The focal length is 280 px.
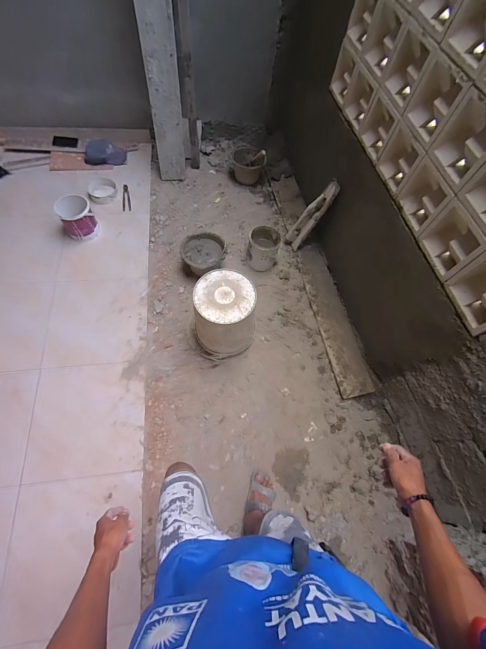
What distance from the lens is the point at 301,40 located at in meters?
1.45

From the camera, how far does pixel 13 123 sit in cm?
166.1

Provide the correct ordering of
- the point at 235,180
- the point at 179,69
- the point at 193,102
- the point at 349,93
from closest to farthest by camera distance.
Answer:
the point at 349,93 < the point at 179,69 < the point at 193,102 < the point at 235,180

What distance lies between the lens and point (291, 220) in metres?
1.76

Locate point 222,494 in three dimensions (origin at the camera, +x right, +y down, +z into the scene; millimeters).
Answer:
(-85, 705, 1176)

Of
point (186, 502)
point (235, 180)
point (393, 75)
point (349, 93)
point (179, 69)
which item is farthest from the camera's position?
point (235, 180)

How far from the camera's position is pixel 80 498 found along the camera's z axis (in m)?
1.16

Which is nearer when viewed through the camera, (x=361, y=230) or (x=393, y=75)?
(x=393, y=75)

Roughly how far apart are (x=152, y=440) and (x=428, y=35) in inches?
67.78

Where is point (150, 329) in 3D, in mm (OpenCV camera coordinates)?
(-476, 27, 1455)

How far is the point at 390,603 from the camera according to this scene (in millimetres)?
1061

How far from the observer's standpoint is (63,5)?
1427 mm

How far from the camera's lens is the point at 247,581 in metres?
0.31

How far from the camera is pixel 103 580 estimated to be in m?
0.46

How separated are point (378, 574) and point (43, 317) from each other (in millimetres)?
1853

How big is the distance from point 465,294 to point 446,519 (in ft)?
2.88

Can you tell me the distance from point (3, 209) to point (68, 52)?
941 millimetres

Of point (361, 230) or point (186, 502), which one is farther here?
point (361, 230)

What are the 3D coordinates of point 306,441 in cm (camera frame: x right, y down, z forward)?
(28.4, 52.2, 127.1)

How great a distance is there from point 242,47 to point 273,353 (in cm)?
171.5

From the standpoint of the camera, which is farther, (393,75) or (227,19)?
(227,19)

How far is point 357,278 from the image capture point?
1.52 meters

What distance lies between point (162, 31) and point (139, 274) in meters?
1.11
